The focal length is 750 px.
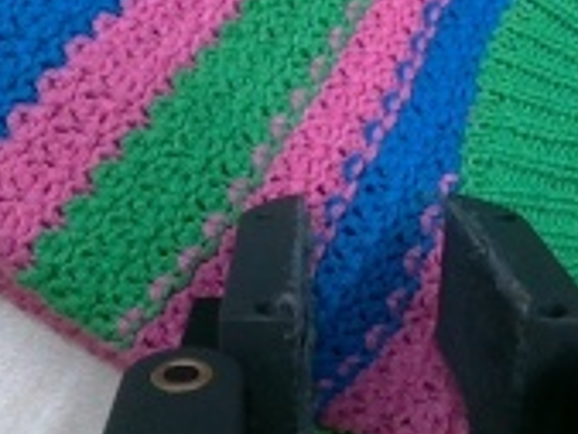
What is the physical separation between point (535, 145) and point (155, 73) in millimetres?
55

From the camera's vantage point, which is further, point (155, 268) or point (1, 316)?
point (1, 316)

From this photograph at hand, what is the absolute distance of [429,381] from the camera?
95 mm

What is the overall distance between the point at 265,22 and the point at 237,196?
0.087 feet

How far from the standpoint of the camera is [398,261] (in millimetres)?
98

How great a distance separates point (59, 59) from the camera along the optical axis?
0.319 ft

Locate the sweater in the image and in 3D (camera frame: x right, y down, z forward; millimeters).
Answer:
(271, 22), at (-2, -28, 105)

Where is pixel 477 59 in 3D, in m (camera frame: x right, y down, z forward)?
(0.028, -0.024, 0.111)

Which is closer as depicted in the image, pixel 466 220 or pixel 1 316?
pixel 466 220

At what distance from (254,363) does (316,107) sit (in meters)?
0.043

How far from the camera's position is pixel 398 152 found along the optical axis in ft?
0.332

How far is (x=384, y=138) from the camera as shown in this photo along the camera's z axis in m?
0.101

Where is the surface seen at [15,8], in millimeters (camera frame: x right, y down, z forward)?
(-36, -27, 98)

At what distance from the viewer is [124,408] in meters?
0.064

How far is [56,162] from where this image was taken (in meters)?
0.094

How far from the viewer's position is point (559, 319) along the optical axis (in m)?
0.070

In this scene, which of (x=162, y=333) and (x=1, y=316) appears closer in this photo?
(x=162, y=333)
